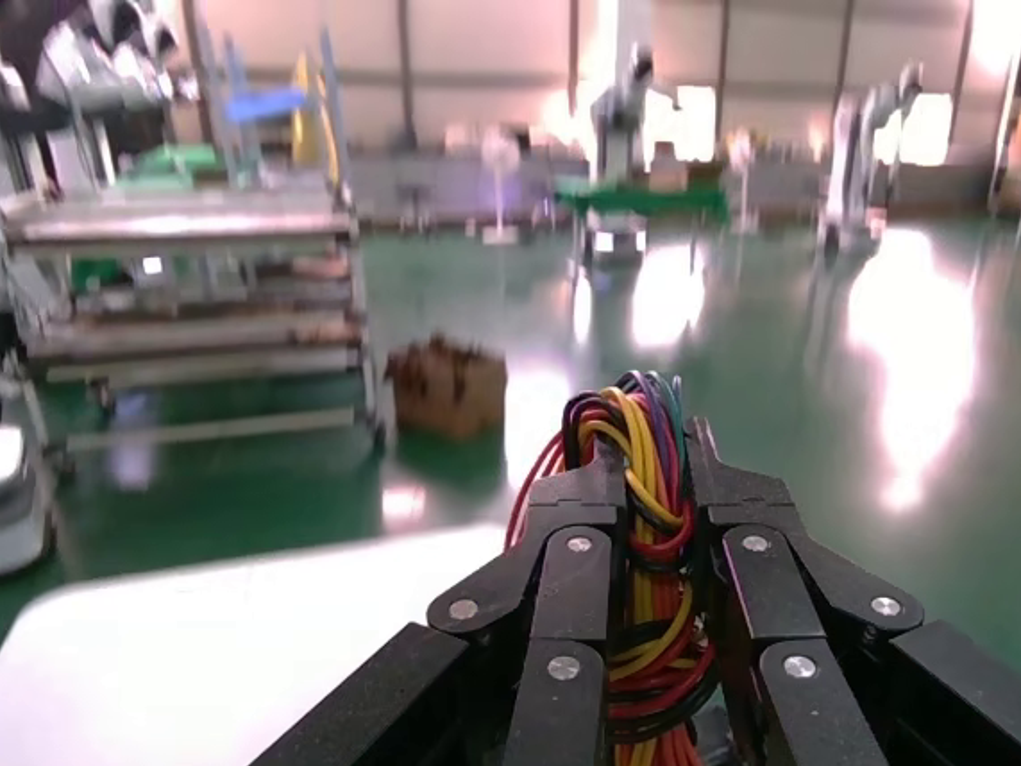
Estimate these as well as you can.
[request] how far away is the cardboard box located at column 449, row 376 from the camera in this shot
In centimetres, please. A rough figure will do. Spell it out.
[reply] two hundred ninety-two centimetres
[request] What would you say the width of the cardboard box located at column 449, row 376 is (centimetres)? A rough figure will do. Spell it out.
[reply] forty-four centimetres
